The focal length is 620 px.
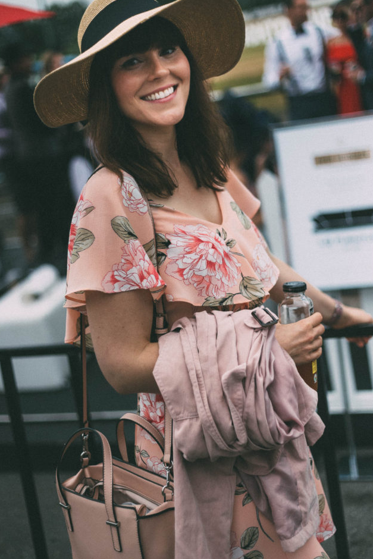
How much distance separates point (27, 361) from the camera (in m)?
4.04

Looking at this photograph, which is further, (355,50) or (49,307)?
(355,50)

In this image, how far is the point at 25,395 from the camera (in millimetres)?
4078

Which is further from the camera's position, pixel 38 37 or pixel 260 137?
pixel 38 37

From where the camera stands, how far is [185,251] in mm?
1393

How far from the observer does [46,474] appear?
3155 mm

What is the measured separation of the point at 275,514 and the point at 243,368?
35cm

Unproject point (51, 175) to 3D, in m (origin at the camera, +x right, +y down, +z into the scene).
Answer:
(-1.34, -1.03, 6.12)

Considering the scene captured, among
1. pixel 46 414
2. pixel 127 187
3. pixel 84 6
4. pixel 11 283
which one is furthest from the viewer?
pixel 84 6

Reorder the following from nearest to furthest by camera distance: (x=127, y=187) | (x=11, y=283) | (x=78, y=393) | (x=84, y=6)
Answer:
(x=127, y=187) → (x=78, y=393) → (x=11, y=283) → (x=84, y=6)

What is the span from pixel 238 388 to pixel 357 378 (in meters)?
2.29

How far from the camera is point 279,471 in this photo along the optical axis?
1325mm

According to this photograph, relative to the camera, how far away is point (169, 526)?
53.1 inches

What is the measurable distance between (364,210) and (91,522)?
2586mm

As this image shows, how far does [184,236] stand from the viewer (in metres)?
1.41

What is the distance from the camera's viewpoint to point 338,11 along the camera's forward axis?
6787mm

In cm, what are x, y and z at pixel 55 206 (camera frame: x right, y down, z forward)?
(-135, -75, 633)

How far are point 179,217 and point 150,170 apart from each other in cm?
14

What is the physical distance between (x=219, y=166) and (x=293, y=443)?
2.62 ft

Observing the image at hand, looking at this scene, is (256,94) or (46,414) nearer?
(46,414)

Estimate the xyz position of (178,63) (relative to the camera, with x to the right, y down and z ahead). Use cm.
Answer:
(-2, -53, 152)

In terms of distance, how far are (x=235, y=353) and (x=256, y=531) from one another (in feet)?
1.41

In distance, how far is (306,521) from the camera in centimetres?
134
